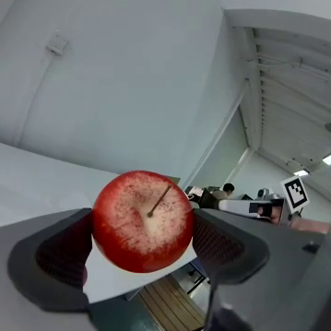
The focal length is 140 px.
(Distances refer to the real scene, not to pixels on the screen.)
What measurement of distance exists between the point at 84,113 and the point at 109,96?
0.160m

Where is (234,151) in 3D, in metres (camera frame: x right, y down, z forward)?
(1.892, -0.340, 3.677)

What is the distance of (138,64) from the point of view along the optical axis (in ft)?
2.079

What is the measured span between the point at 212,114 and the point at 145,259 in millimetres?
1621

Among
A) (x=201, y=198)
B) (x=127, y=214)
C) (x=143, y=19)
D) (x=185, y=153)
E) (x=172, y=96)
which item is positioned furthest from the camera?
(x=201, y=198)

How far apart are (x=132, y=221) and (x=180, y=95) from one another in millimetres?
1075

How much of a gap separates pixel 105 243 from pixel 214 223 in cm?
6.4

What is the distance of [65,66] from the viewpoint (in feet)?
1.350

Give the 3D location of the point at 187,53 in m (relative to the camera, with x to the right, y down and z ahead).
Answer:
(0.182, -0.771, 0.796)

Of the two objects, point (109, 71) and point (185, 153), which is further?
point (185, 153)

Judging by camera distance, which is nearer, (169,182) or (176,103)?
(169,182)

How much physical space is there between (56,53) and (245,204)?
795 millimetres

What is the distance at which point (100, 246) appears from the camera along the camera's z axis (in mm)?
78

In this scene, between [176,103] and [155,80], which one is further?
[176,103]

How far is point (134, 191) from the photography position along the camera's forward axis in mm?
86

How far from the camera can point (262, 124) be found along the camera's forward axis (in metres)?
3.021

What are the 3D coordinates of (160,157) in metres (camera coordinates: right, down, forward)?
(-0.040, -0.074, 1.252)

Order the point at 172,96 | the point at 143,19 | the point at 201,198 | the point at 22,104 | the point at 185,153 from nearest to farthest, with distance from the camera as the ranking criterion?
the point at 22,104
the point at 143,19
the point at 172,96
the point at 185,153
the point at 201,198

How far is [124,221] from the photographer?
0.077 metres

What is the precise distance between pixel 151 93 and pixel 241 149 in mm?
3991

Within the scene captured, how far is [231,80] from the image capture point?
137.5 cm

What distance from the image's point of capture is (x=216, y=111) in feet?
4.938

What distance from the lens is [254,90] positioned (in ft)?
5.868
